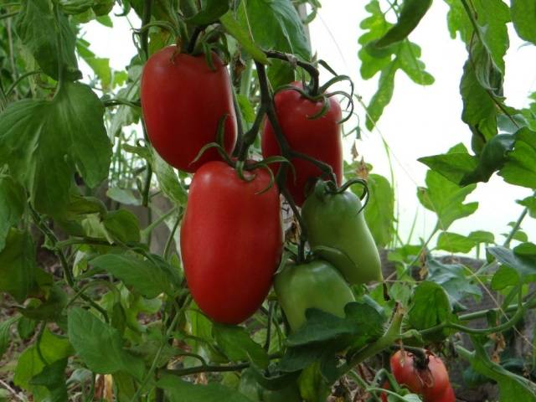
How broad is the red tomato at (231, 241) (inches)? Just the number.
2.3
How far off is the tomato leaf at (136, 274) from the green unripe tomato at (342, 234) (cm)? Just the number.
12.7
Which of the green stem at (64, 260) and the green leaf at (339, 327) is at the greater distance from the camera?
green stem
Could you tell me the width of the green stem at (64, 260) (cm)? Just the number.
0.5
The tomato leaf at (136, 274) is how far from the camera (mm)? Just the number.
688
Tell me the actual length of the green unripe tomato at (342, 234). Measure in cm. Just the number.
6.6
